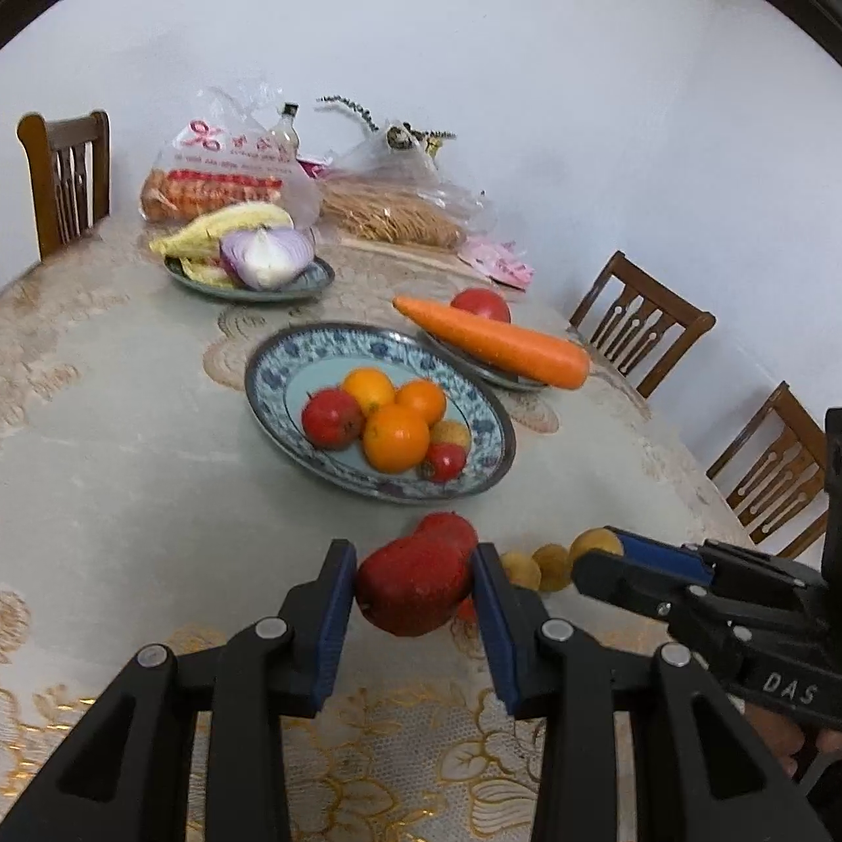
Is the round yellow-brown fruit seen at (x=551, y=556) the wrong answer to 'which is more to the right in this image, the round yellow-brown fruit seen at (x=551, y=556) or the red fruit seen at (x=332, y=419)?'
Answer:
no
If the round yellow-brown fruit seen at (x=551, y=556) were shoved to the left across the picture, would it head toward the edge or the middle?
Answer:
the middle
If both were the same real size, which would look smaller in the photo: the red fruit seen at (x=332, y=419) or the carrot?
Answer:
the carrot
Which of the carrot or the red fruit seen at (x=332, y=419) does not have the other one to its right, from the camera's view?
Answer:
the carrot
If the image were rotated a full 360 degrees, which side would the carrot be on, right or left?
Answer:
right
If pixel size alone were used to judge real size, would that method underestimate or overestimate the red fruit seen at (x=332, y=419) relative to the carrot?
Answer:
overestimate
